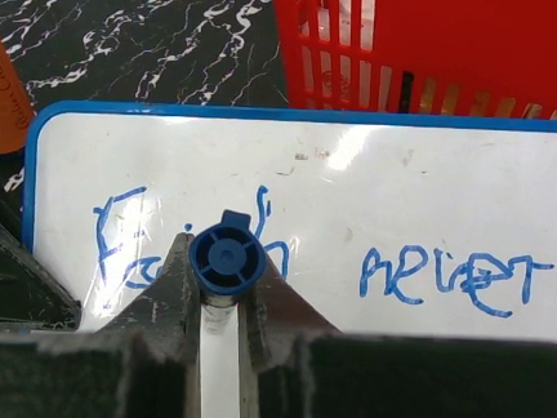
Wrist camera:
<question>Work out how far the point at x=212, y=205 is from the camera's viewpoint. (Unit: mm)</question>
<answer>237 millimeters.</answer>
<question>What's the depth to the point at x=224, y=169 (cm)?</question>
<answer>23.7 centimeters.</answer>
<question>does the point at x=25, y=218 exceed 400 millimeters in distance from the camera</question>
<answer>No.</answer>
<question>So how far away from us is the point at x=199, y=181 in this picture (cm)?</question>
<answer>23.6 centimeters.</answer>
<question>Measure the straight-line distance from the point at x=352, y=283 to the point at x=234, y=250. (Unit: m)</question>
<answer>0.148 meters.</answer>
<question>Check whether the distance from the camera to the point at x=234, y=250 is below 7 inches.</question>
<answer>Yes.</answer>
